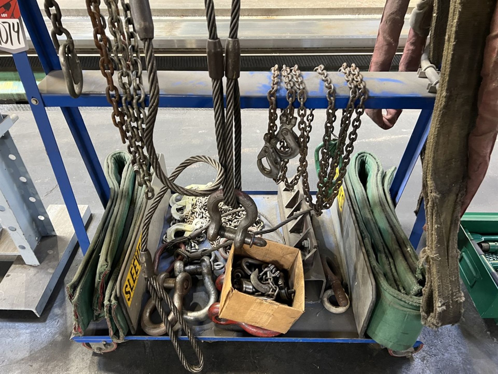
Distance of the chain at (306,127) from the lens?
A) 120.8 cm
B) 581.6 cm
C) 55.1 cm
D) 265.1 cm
A)
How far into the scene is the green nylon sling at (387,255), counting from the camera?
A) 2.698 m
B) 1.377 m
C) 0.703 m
B)
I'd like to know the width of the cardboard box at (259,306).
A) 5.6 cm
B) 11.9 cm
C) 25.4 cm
C)
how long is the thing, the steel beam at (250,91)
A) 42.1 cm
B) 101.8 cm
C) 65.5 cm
B)
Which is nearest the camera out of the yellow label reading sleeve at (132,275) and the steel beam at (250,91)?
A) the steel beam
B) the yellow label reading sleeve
A)
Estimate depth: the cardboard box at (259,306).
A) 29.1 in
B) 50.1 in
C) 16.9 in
B)
